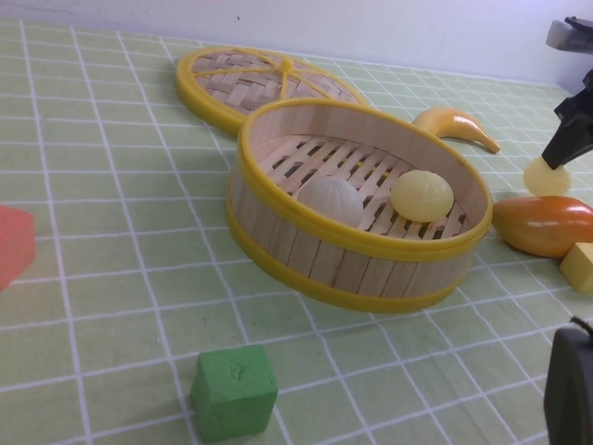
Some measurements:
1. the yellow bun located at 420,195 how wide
That'd be about 5.3 cm.
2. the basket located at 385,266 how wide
That'd be about 19.0 cm.
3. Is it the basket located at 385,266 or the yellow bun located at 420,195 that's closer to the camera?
Pretty sure it's the basket.
